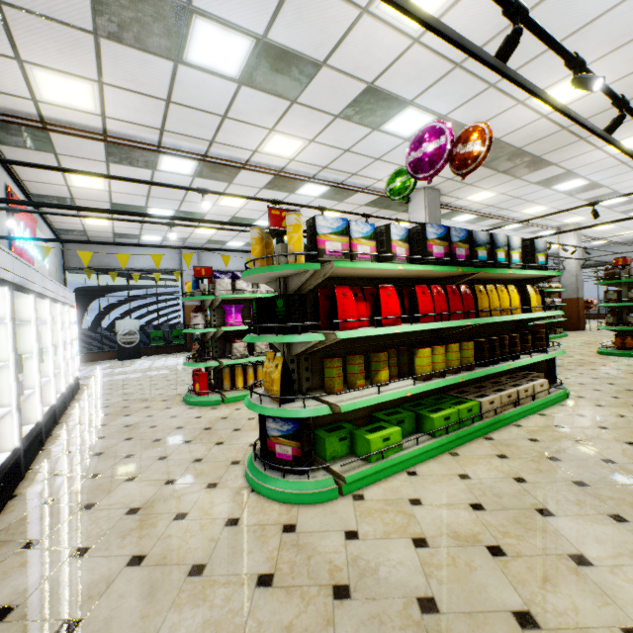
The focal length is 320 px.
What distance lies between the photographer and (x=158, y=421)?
15.7ft

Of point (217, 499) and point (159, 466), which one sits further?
point (159, 466)

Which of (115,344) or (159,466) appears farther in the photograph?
(115,344)

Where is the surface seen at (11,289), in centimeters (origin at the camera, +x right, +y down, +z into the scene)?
(-307, -27, 318)

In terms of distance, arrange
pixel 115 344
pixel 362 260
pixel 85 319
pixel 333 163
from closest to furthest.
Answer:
pixel 362 260
pixel 333 163
pixel 115 344
pixel 85 319

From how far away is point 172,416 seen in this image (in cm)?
500

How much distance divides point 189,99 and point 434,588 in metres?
6.49

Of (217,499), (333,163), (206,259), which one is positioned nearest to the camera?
(217,499)

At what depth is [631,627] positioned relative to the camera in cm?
145

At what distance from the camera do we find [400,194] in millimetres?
4551

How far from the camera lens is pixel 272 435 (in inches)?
110

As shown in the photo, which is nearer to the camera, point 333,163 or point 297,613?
point 297,613

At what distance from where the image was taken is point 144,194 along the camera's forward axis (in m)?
8.64

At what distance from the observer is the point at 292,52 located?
13.9ft

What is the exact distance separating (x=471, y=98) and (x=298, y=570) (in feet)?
22.4

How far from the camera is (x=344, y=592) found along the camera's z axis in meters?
1.71

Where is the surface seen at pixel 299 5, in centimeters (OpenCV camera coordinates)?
(-20, -353, 359)

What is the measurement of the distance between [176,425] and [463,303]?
419 cm

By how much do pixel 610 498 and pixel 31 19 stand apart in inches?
288

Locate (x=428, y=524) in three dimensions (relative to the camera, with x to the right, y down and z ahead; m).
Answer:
(0.78, 1.45, 2.20)

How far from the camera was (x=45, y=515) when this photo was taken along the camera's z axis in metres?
2.56

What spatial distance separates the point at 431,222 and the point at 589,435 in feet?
23.3

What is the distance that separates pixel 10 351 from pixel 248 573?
3185 millimetres
